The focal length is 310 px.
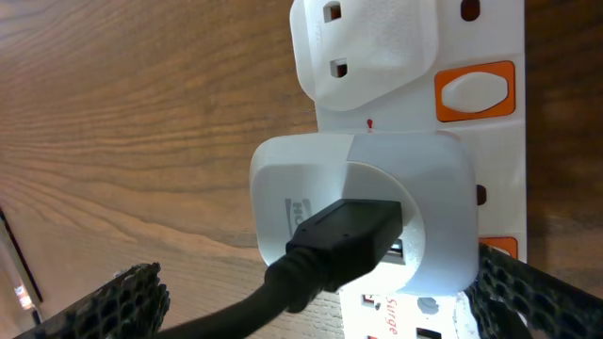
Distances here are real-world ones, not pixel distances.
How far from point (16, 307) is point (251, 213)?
59.1 centimetres

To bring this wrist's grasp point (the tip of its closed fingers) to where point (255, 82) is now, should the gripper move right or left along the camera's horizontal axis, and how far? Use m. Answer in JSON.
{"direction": "left", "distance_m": 0.022}

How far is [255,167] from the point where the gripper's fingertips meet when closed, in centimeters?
3.8

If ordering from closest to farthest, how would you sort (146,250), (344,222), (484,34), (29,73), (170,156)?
(344,222)
(484,34)
(170,156)
(146,250)
(29,73)

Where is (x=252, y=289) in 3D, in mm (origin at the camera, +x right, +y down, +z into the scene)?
(-29, 77, 194)

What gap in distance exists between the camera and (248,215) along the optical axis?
182 millimetres

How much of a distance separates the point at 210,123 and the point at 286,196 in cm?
10.9

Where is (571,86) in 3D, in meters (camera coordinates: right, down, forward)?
(0.085, -0.026, 0.095)

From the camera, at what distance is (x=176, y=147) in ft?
0.660

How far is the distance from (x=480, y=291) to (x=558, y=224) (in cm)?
4.9

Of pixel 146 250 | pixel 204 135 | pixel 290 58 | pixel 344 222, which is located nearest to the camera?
pixel 344 222

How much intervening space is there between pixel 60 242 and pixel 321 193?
0.392 meters

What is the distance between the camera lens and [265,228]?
9.8 cm

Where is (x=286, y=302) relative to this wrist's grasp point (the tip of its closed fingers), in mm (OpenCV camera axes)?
(-2, -15, -50)

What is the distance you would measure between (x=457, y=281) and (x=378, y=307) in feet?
0.170

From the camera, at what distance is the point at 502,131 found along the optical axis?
0.291ft

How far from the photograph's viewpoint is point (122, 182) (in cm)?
24.7

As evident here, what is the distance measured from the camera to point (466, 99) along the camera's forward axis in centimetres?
8.9

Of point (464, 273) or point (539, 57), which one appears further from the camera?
point (539, 57)

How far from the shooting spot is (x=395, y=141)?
0.253ft

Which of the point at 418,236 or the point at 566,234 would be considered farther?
the point at 566,234

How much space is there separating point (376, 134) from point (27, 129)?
393 mm

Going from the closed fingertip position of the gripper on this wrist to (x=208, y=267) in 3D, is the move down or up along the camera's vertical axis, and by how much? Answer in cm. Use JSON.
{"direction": "down", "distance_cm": 3.5}

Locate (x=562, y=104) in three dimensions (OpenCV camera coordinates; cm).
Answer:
(8.4, -2.0, 9.6)

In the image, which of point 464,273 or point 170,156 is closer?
point 464,273

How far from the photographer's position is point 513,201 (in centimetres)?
9.2

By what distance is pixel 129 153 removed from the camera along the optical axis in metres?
0.232
